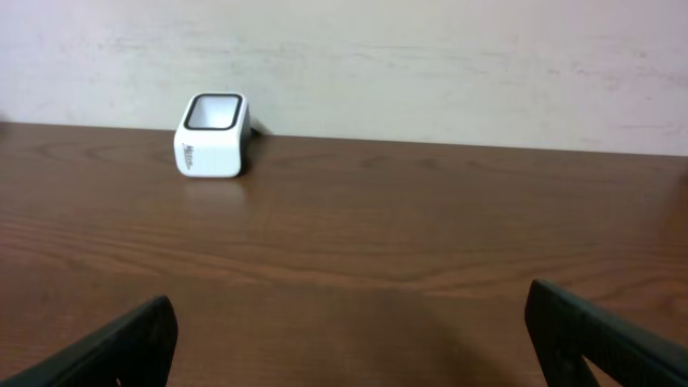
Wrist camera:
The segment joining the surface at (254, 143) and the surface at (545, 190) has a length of 44.9 cm.
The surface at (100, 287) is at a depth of 31.2 cm.
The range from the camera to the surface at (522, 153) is 58.5 cm.
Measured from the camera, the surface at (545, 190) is 47.9 cm away.
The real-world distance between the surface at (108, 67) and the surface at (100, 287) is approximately 44.1 cm.
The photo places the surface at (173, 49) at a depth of 56.2 cm.
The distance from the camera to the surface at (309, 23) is 52.7 cm.
